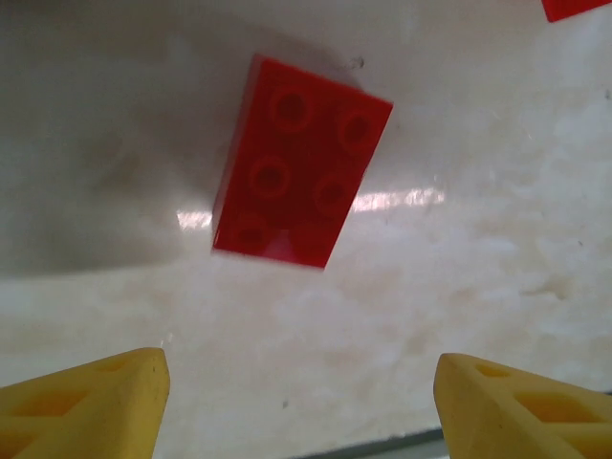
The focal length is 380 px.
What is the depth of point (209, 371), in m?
0.142
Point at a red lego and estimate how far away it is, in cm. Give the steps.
Pixel: (309, 129)
Edges: (275, 260), (323, 78)
Size in the image = sqrt((323 - 275)**2 + (260 - 78)**2) = 188 px
Actual size ~ 4.5 cm
Distance from the camera = focal length * actual size / size in the image = 380 * 4.5 / 188 = 9.1 cm
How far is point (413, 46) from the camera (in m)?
0.099
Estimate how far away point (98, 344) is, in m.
0.126
